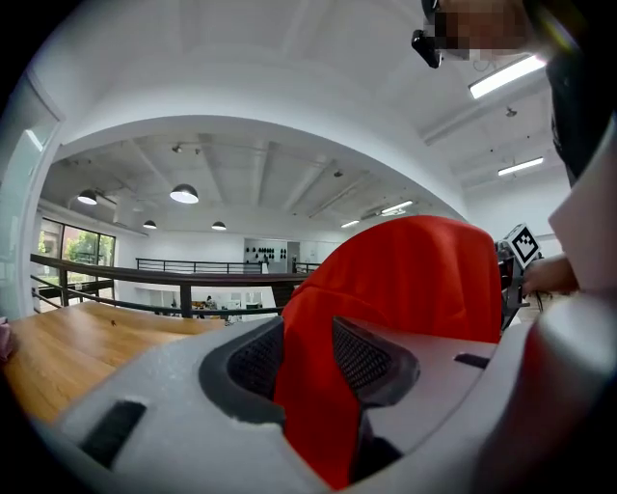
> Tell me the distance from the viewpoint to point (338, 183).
460 centimeters
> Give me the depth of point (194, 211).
532 centimeters
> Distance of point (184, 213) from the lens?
509 centimeters
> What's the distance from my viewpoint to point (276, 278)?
95 centimeters
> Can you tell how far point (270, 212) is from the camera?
694 centimeters
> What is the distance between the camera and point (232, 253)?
639 centimeters
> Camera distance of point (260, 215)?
675 centimeters
